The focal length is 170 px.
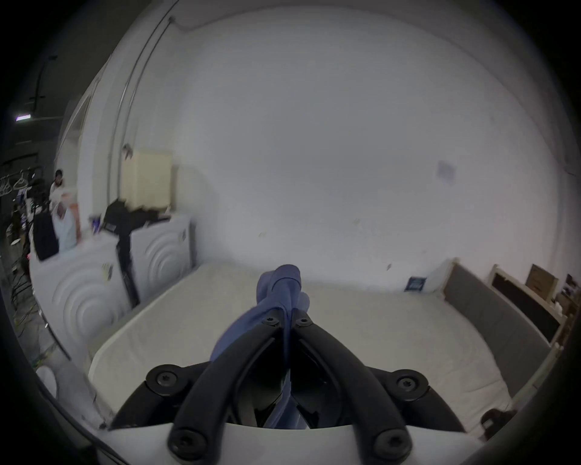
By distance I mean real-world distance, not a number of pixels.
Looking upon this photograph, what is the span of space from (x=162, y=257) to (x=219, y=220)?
51.7 cm

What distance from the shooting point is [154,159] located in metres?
0.893

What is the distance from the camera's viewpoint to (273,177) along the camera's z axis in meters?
1.120

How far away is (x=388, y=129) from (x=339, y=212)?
680 mm

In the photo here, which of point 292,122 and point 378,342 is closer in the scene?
point 378,342

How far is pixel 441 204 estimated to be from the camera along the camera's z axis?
94.2cm

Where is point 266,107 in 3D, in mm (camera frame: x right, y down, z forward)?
(-174, -885, 1002)

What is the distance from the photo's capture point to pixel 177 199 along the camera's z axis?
128.8 cm

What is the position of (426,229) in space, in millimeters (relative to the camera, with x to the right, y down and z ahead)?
(995, -29, 1008)

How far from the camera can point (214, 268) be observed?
102.1 centimetres

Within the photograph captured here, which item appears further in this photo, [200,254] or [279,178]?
[200,254]

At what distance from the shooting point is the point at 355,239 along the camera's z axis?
111.8 cm

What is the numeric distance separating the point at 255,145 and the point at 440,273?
1.756 metres

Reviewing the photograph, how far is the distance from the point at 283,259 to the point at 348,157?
2.741ft

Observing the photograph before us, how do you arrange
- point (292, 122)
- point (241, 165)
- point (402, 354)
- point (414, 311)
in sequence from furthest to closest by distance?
point (241, 165)
point (292, 122)
point (414, 311)
point (402, 354)

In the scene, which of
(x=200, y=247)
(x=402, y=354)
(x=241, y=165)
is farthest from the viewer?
(x=200, y=247)

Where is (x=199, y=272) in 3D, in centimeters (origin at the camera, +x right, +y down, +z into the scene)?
(-55.5, 23.7, 94.0)

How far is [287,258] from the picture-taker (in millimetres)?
1229

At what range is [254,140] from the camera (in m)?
1.078

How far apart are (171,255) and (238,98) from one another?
124.1cm

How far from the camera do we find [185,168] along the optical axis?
1217mm

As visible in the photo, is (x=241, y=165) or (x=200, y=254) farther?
(x=200, y=254)

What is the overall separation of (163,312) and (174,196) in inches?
43.39
